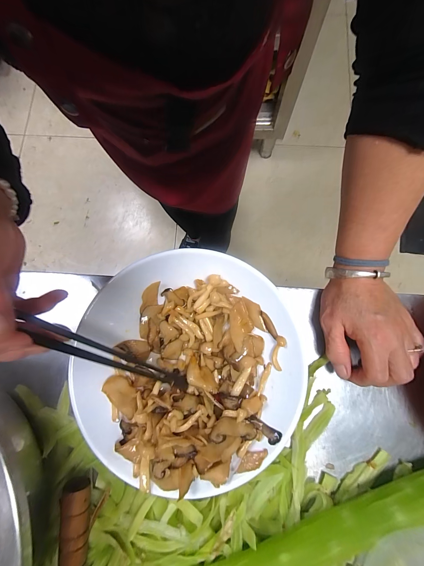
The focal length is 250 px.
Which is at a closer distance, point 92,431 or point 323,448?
point 92,431

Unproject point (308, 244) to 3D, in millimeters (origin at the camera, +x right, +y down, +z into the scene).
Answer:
(433, -175, 1136)

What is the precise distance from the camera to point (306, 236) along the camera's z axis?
113.7 cm

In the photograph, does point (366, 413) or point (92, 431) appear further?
point (366, 413)

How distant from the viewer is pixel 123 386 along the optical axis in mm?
241

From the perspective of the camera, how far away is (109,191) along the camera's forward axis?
1.149m

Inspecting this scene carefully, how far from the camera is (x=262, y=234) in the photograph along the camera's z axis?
1.139 meters

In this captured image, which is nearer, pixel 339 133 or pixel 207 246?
pixel 207 246

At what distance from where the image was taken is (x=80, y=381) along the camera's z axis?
229 millimetres

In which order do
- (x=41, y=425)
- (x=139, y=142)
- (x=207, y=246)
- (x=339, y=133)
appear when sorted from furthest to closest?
(x=339, y=133) > (x=207, y=246) > (x=139, y=142) > (x=41, y=425)

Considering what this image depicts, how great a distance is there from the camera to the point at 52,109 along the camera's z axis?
117.5 centimetres

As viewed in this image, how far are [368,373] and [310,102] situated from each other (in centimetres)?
128.9

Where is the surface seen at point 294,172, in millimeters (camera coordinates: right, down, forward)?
(370, -494, 1133)

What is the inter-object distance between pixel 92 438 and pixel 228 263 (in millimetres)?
195

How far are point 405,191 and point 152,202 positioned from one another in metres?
1.065

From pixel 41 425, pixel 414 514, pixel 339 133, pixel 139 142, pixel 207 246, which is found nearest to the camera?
pixel 414 514

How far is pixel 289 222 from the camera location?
1.142m

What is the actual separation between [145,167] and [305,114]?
0.963 metres

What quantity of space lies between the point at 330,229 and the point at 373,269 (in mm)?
961

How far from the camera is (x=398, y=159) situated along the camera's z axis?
0.679ft

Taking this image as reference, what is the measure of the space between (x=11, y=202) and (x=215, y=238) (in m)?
0.731

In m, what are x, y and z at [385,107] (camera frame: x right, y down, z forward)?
(0.138, -0.140, 0.202)

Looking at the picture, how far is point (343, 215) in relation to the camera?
261 mm
